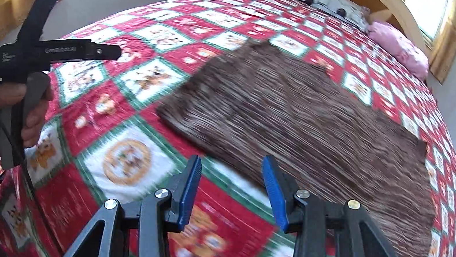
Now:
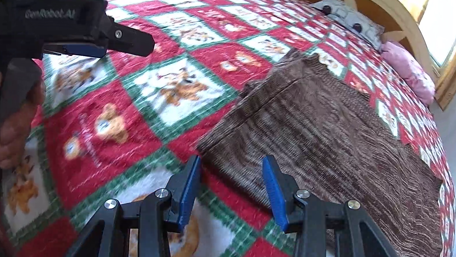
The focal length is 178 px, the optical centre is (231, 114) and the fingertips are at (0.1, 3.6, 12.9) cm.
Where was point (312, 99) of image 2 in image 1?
[246, 72]
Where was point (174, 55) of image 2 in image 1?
[150, 58]
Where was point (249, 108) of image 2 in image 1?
[192, 83]
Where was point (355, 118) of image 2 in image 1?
[301, 85]
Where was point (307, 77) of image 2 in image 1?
[250, 57]
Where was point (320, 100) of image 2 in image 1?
[258, 73]
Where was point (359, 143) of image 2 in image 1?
[297, 103]
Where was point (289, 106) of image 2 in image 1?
[222, 78]
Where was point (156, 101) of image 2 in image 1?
[134, 88]
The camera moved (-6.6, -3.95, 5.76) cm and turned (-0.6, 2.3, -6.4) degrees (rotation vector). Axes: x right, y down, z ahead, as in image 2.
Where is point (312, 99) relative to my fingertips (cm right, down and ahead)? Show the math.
Same point in image 1: (246, 72)
Lens distortion: too large to triangulate
Depth by eye: about 17.0 cm
Right of the camera: about 8.3 cm
Down from the camera: about -1.5 cm
From the fingertips = (right, down, depth) - fingertips = (8.3, -1.5, 17.0) - (0.1, 3.6, 12.9) = (8.2, -5.1, 4.1) cm
If I closed now, would that point be between the fingertips? no
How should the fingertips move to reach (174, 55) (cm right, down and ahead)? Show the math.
Same point in image 1: (150, 58)
Lens distortion: too large to triangulate
Depth by eye: about 20.4 cm
Right of the camera: about -7.0 cm
Down from the camera: about -7.2 cm
From the fingertips = (right, down, depth) - fingertips = (-7.0, -7.2, 20.4) - (0.1, 3.6, 12.9) = (-7.1, -10.8, 7.5) cm
If I closed now, would that point be between the fingertips? no
